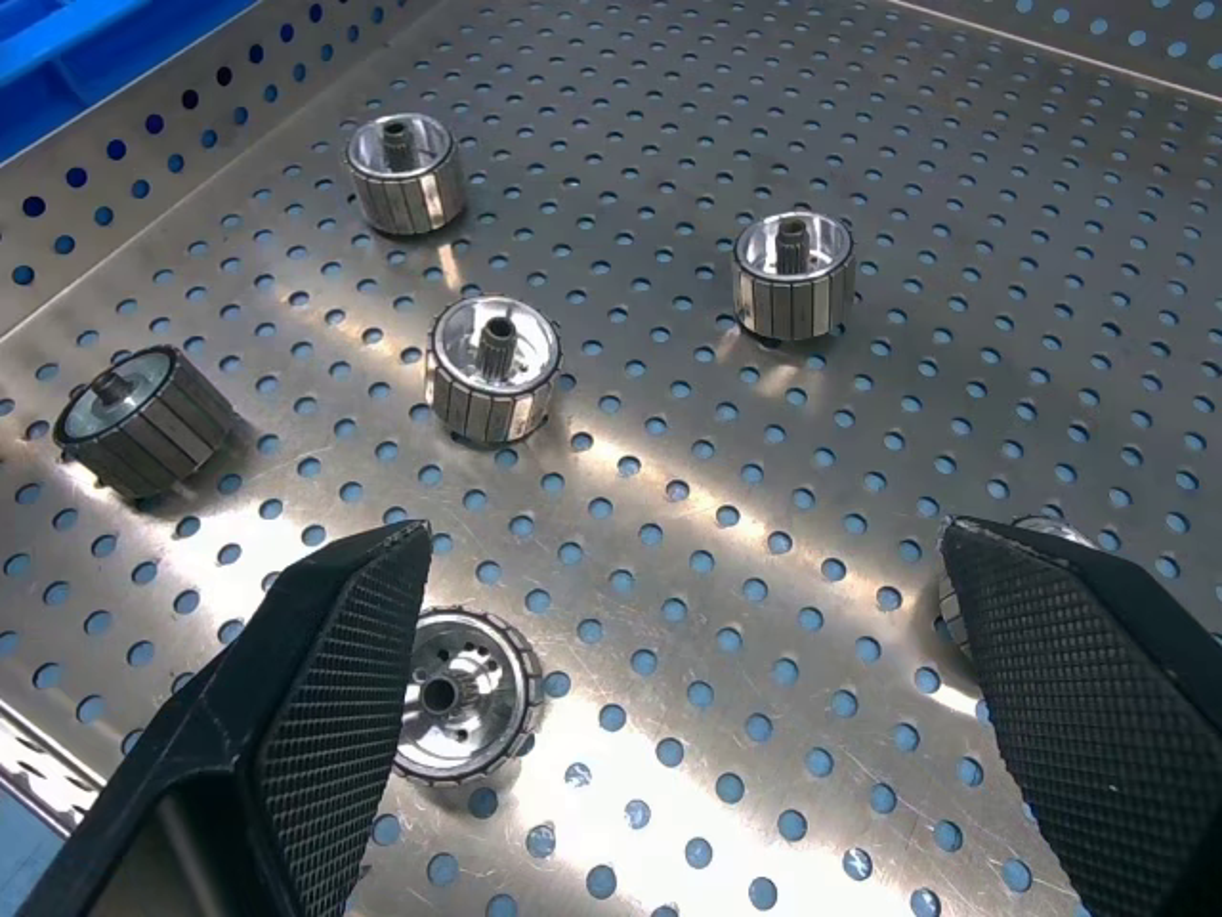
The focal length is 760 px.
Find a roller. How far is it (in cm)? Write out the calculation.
Pixel: (455, 717)
Opposite edges: (460, 781), (486, 616)
Apparent size = sqrt((486 - 460)**2 + (781 - 616)**2) = 167 px
Physical size ~ 3.5 cm
Distance from the camera = focal length * physical size / apparent size = 760 * 3.5 / 167 = 15.9 cm
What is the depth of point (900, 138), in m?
0.30
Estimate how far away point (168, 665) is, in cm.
18.8
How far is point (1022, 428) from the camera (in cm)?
23.2
